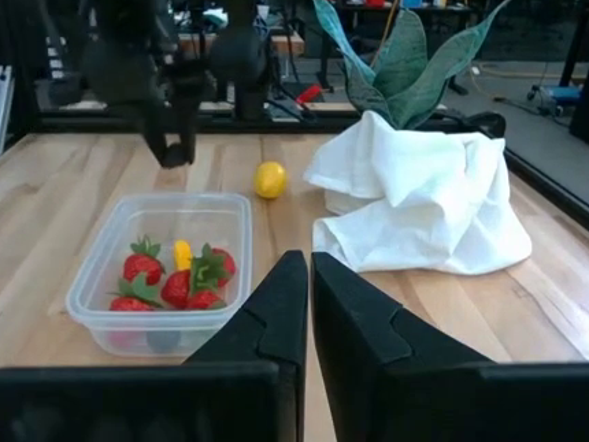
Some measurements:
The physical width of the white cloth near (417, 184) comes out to 4.9 in.
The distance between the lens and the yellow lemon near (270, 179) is 20.1 in.
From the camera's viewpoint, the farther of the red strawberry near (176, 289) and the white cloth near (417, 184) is the white cloth.
